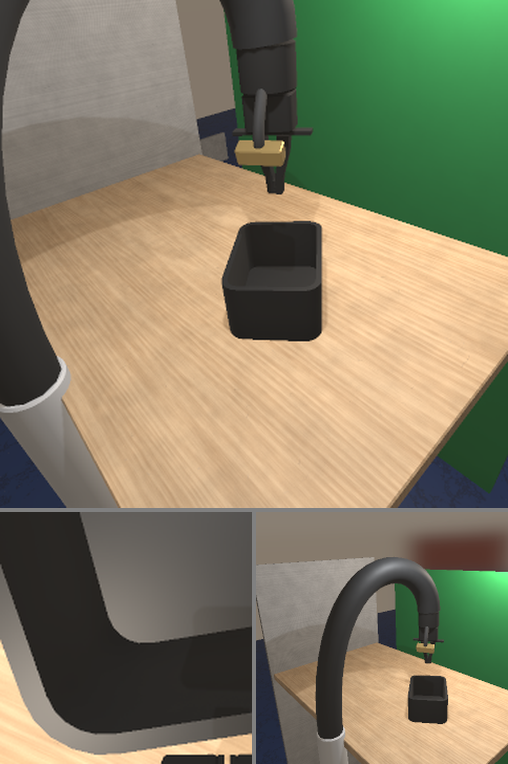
1. Check whether the distance from the camera to the bin at (x=195, y=540) is below 100 mm. Reply YES or NO.
NO
2. Check whether the distance from the camera to the spot at (x=208, y=584) is below 440 mm. Reply YES or NO.
YES
3. Check whether the distance from the camera to the spot at (x=166, y=740) is below 100 mm. Reply YES or NO.
NO
4. Check whether the distance from the camera to the spot at (x=80, y=581) is below 100 mm. Reply YES or NO.
NO
5. Check whether the distance from the camera to the spot at (x=246, y=723) is below 70 mm. Reply YES or NO.
NO
6. Check whether the distance from the camera to the spot at (x=238, y=535) is below 400 mm. Reply YES or NO.
YES
